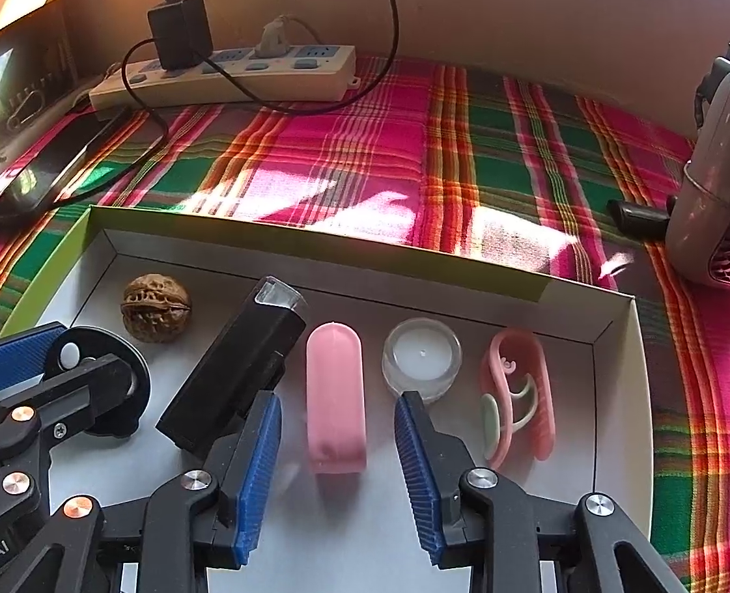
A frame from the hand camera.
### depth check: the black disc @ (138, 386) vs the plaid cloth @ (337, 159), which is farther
the plaid cloth

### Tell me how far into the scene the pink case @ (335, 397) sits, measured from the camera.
118 mm

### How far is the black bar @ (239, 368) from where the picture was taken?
121 mm

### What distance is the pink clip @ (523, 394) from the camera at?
127 mm

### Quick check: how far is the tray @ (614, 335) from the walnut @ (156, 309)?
178 mm

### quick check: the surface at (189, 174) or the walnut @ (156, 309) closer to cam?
the walnut @ (156, 309)

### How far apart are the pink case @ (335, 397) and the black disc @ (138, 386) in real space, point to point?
75 mm

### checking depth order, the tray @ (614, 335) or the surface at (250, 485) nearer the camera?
the surface at (250, 485)

